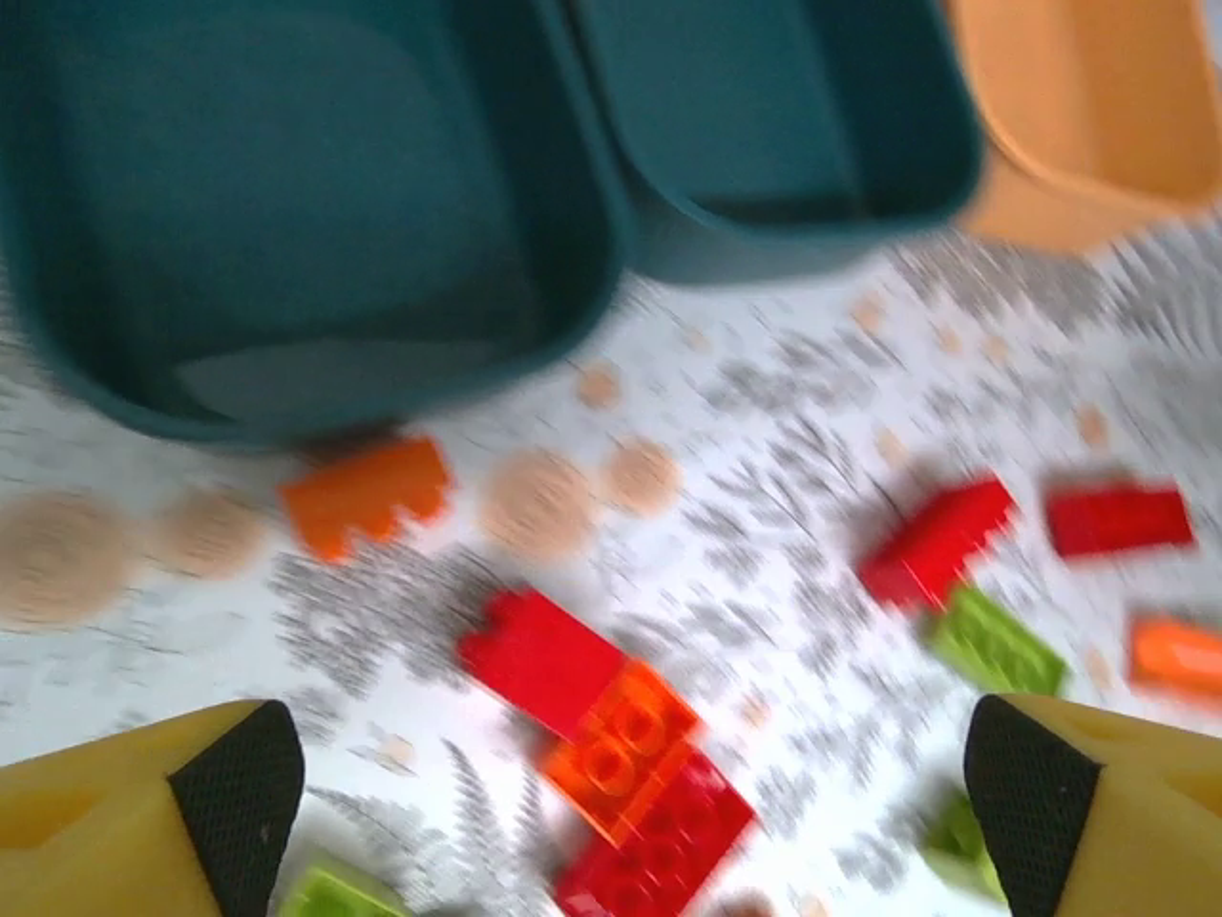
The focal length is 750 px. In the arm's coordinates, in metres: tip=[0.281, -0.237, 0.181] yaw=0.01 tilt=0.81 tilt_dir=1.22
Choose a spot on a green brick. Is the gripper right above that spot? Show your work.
Green brick: pixel (978, 639)
Spot straight below the gripper: (452, 703)
Offset right in the picture ≈ 0.212 m
Offset up in the picture ≈ 0.021 m
Picture right, in the arm's axes = (cos(yaw), sin(yaw)) = (cos(0.01), sin(0.01)) = (1.000, 0.010)
Picture up, in the arm's axes = (-sin(yaw), cos(yaw)) = (-0.010, 1.000)
Move = offset right × picture right + offset up × picture up = 0.212 × (1.000, 0.010) + 0.021 × (-0.010, 1.000) = (0.212, 0.023) m
Target = tip + move = (0.281, -0.237) + (0.212, 0.023) = (0.493, -0.214) m
Distance to move = √(0.212² + 0.023²) = 0.213 m
Lined up (within 0.02 m)? 0.213 ≥ 0.02, so no
